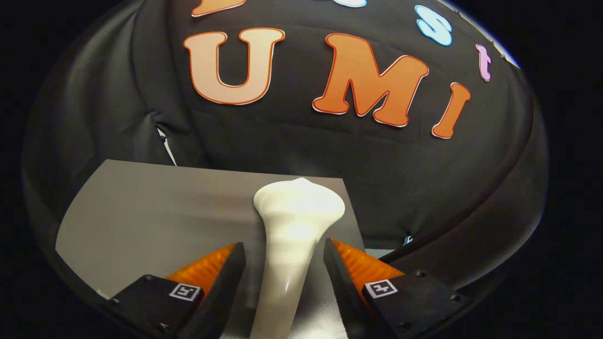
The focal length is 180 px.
depth order the point at (256, 82) vs the garment steamer at (291, 243) - farther: the point at (256, 82)
depth order the point at (159, 260) vs the flat grey board at (157, 221) - farther: the flat grey board at (157, 221)
depth order the point at (171, 144) vs the point at (432, 125) - farther: the point at (171, 144)
depth order the point at (225, 98) vs the point at (294, 166) - farther: the point at (294, 166)
depth of the point at (408, 83): 19.5 inches
Euclidean the flat grey board at (157, 221)–the garment steamer at (291, 243): 6.5 inches
